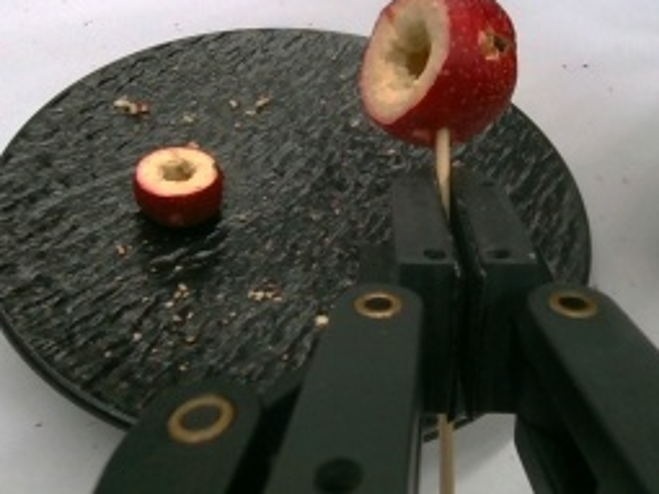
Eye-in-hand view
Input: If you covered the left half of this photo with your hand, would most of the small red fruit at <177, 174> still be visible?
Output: no
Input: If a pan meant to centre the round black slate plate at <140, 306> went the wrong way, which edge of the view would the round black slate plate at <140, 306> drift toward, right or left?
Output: left
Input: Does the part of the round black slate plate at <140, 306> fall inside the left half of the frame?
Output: yes
